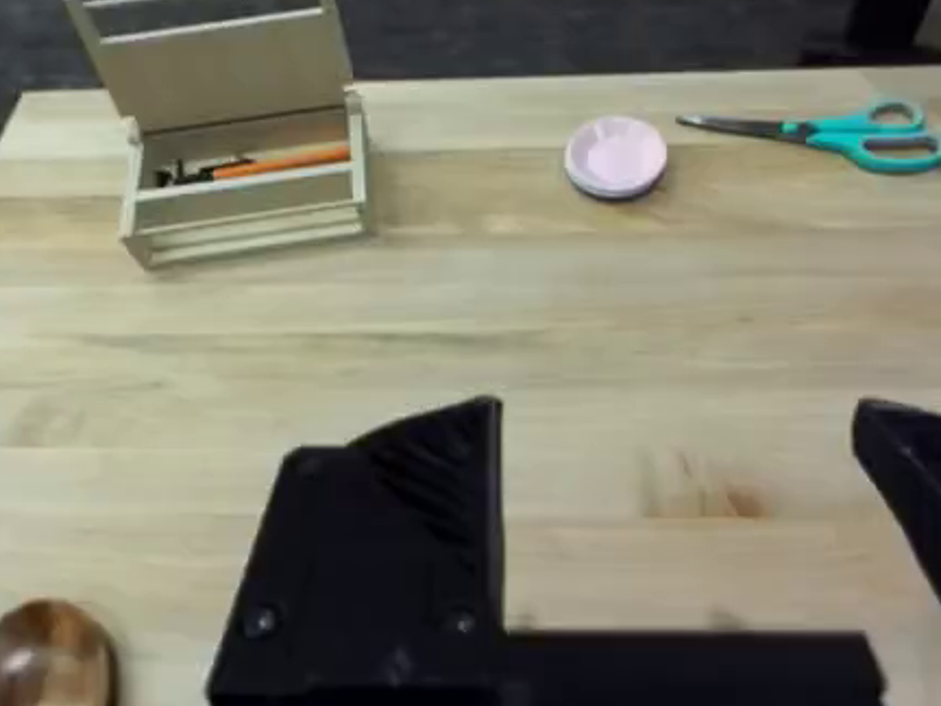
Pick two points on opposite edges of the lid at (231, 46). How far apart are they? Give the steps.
Physical span ~ 18.8 cm
Opposite edges: (97, 65), (340, 31)
Apparent span = sqrt((340 - 97)**2 + (65 - 31)**2) = 245 px
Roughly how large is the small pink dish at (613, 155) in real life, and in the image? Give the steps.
Physical span ~ 7.9 cm
Opposite edges: (565, 157), (665, 157)
Apparent span = 665 - 565 = 100 px
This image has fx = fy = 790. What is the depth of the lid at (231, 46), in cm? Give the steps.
Distance from the camera = focal length * physical span / apparent span = 790 * 18.8 / 245 = 60.6 cm
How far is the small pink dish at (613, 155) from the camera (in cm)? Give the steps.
Distance from the camera = focal length * physical span / apparent span = 790 * 7.9 / 100 = 62.4 cm
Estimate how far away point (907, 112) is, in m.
0.647
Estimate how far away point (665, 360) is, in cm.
54.6
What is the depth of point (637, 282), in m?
0.581
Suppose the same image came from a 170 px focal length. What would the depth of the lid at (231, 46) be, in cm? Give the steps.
Distance from the camera = focal length * physical span / apparent span = 170 * 18.8 / 245 = 13.0 cm
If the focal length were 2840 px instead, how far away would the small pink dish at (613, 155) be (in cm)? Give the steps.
Distance from the camera = focal length * physical span / apparent span = 2840 * 7.9 / 100 = 224.4 cm
